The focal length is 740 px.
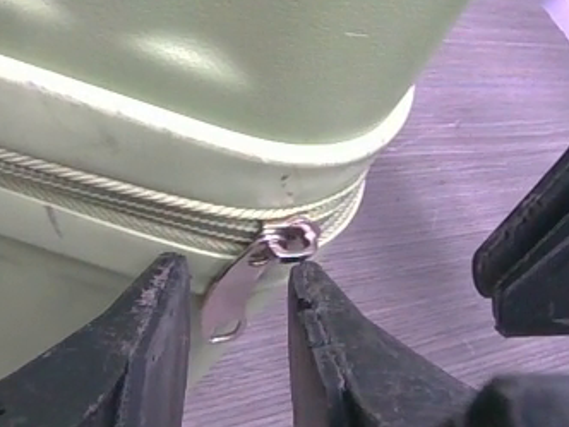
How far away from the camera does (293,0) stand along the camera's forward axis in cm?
10.9

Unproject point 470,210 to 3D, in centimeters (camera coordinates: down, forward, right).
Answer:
(-0.2, 39.6, 9.8)

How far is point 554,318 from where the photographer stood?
0.586ft

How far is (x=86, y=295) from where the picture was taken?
166 millimetres

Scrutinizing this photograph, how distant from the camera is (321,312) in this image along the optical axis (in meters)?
0.112

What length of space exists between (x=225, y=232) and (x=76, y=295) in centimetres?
4.5

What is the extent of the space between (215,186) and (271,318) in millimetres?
173

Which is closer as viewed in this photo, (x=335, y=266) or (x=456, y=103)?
(x=335, y=266)

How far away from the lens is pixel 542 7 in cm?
59.2

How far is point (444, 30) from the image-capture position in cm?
12.8

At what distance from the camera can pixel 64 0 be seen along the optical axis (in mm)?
109

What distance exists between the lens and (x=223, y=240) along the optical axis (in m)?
0.145

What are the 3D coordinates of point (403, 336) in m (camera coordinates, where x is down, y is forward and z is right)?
(0.053, 0.323, 0.051)

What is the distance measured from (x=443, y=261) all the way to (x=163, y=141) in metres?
0.260

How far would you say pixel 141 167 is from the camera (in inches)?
5.05

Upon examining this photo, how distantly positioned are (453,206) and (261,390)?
0.538ft

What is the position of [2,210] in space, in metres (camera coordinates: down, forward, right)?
(-0.001, 0.139, -0.054)

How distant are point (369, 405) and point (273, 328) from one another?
222 millimetres

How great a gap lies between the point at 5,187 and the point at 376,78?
0.070 m

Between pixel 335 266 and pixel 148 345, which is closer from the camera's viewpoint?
pixel 148 345

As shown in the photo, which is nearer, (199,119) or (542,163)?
(199,119)

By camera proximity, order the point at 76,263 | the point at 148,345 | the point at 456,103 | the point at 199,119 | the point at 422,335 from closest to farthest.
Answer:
the point at 148,345, the point at 199,119, the point at 76,263, the point at 422,335, the point at 456,103

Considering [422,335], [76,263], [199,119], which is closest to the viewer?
[199,119]
